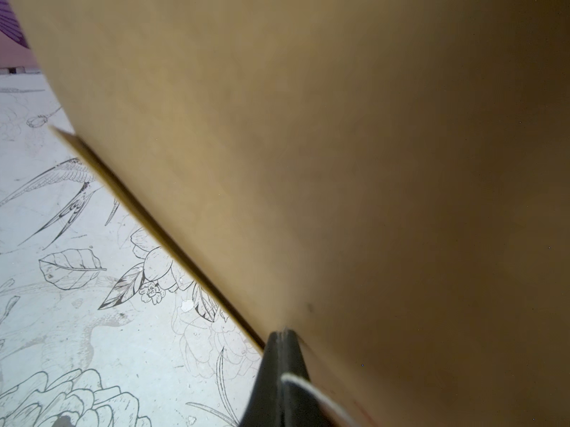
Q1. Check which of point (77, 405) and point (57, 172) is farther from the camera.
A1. point (57, 172)

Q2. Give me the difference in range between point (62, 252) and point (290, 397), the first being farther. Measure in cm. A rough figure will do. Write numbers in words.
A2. eighteen centimetres

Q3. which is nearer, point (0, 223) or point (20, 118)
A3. point (0, 223)

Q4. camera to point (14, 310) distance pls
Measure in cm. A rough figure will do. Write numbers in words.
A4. twenty-one centimetres

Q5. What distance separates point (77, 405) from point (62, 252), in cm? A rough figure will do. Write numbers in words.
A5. thirteen centimetres

